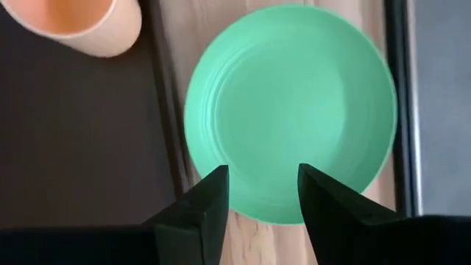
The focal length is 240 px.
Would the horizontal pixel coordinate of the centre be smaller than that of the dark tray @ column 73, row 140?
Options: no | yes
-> no
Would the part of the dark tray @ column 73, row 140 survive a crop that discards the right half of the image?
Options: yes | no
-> yes
